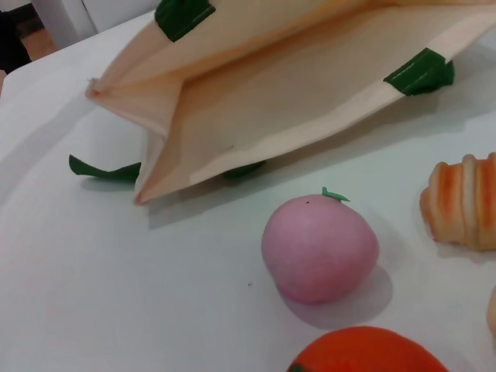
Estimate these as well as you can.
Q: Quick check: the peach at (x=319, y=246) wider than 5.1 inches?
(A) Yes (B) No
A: B
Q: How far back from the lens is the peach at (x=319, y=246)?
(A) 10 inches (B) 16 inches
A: A
